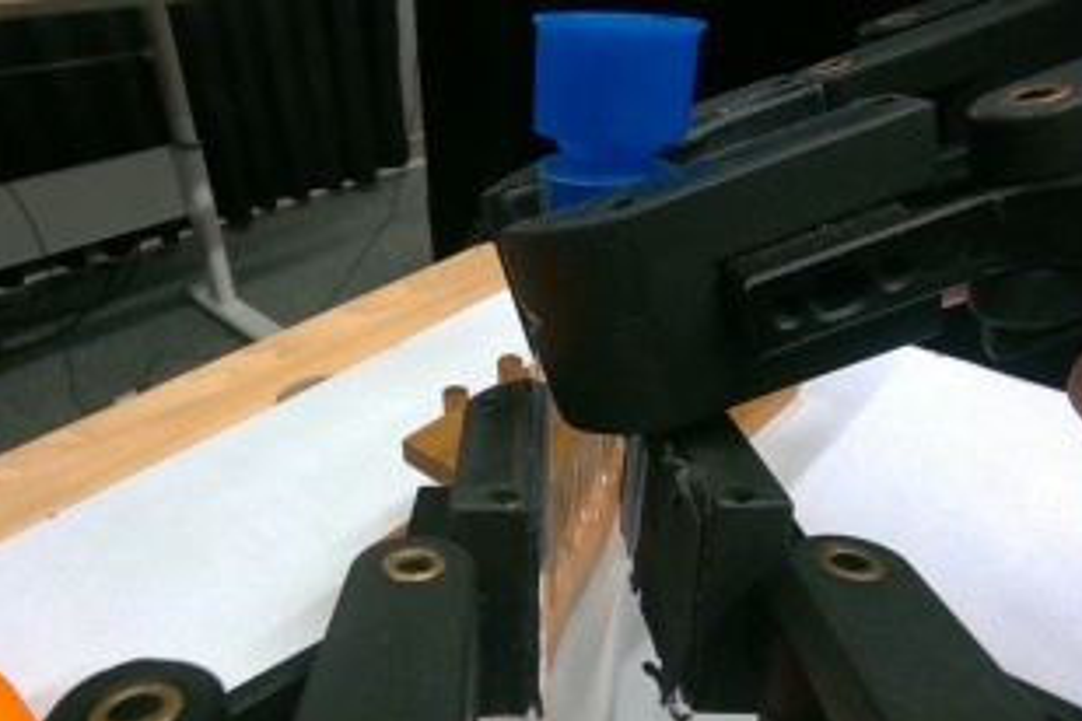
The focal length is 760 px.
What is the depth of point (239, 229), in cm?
227.7
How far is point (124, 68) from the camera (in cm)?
183.1
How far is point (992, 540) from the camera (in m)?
0.319
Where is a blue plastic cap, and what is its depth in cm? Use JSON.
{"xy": [614, 85], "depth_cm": 6.8}
